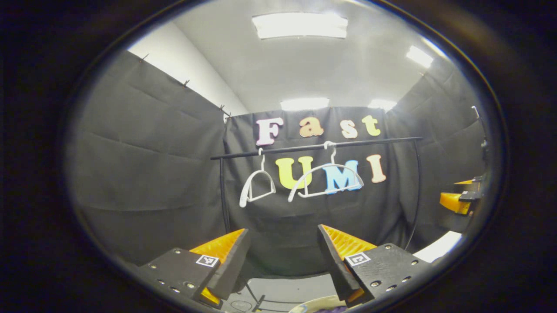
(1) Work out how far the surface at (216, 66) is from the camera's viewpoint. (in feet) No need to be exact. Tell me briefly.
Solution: The surface at (216, 66) sits 5 ft from the camera.
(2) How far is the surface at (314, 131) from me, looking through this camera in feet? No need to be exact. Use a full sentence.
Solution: Looking through the camera, the surface at (314, 131) is about 4 ft away.
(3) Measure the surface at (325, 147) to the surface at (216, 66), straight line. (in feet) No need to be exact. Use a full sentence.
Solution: The estimated distance from the surface at (216, 66) to the surface at (325, 147) is 8 ft.
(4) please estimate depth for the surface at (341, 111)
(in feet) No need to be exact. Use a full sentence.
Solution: The camera is separated from the surface at (341, 111) by 4 ft.
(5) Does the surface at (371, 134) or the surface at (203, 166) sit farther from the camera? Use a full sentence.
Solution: Measured from the camera, the farther of the surface at (371, 134) and the surface at (203, 166) is the surface at (371, 134).
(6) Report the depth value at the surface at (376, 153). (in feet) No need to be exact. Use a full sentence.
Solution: From where the picture was taken, the surface at (376, 153) is about 4 ft away.
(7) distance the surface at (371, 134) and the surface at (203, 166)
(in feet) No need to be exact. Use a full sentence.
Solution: Taking depth into account, the surface at (371, 134) and the surface at (203, 166) are 5 ft apart.
